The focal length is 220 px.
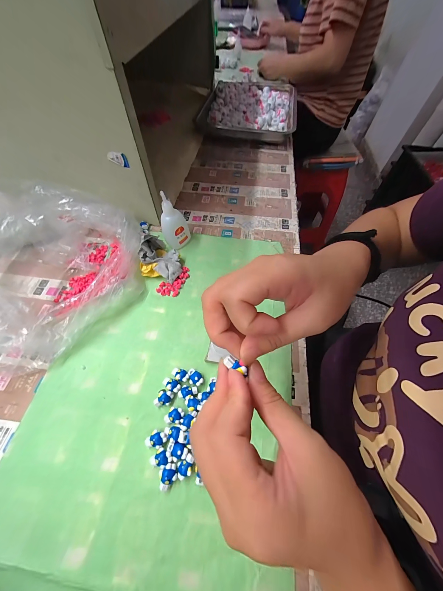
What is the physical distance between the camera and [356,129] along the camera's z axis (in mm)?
1231

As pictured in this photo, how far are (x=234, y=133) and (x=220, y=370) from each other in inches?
22.18

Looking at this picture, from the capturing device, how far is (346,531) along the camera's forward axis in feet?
0.34

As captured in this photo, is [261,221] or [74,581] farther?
[261,221]

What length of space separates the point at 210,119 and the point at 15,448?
0.71m

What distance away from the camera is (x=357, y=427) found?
208 millimetres

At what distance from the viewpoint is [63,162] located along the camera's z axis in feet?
1.10

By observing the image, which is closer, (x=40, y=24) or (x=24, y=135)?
(x=40, y=24)

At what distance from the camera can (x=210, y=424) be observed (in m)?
0.12

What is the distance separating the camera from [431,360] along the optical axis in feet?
0.50

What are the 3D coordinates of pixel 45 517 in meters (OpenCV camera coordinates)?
(-0.163, 0.204, 0.202)

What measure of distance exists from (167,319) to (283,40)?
929mm

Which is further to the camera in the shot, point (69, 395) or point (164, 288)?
point (164, 288)

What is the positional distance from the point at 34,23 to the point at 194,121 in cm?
37.6

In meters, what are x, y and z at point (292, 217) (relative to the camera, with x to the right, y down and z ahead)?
(0.134, -0.148, 0.415)

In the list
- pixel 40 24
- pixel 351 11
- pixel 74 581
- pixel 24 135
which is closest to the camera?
pixel 74 581

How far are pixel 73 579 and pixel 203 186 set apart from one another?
558mm

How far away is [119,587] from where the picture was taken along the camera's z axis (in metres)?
0.18

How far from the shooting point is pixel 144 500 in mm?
210

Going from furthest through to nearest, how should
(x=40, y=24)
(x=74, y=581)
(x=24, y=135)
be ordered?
(x=24, y=135) → (x=40, y=24) → (x=74, y=581)

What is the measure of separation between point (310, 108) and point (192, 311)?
754mm

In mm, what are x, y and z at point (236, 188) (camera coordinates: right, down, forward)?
(32, -227, 463)

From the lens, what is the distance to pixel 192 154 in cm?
50.3
